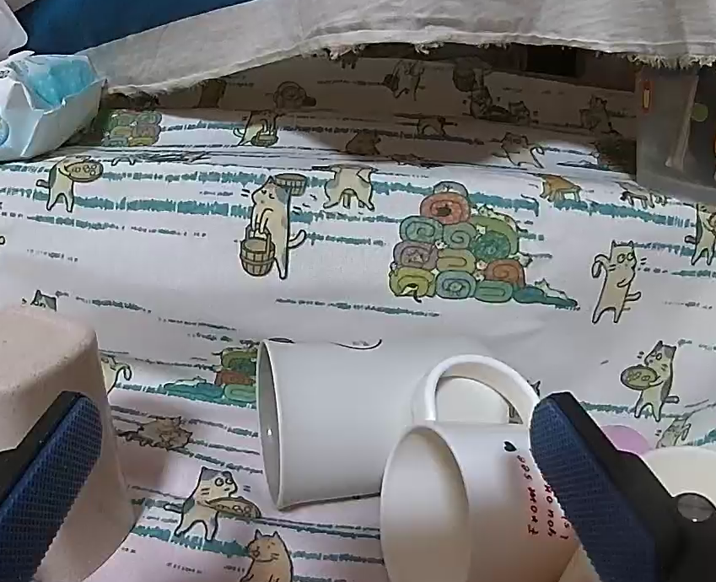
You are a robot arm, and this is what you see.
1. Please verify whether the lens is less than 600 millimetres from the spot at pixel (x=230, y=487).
yes
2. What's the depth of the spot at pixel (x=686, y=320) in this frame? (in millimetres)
approx. 284 millimetres
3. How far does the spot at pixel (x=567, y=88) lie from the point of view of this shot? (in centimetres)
approx. 38.9 centimetres
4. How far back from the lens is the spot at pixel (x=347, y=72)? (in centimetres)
approx. 39.0 centimetres
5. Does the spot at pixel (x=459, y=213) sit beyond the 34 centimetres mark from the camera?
no
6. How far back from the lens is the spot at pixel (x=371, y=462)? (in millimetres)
approx. 214 millimetres
